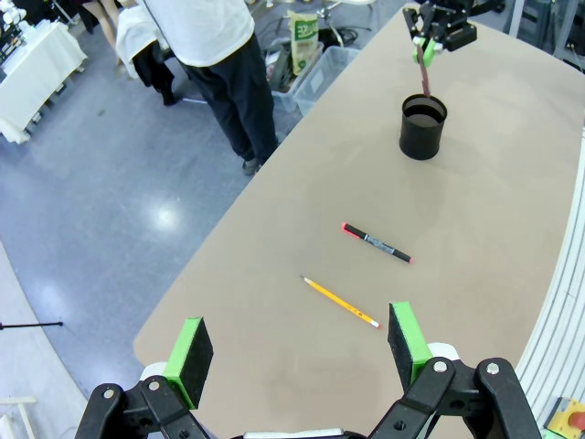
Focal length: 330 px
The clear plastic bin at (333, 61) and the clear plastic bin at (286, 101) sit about 44.4 centimetres from each other.
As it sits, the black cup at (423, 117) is 9.7 centimetres tall.
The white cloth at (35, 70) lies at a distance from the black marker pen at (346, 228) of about 376.6 centimetres.
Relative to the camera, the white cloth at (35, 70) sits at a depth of 245.1 centimetres.
